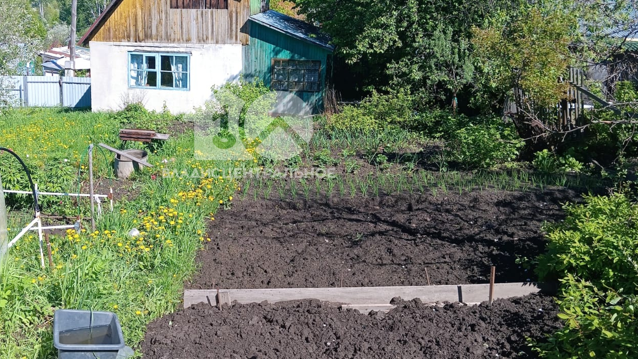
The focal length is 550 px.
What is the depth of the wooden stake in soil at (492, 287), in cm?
475.0
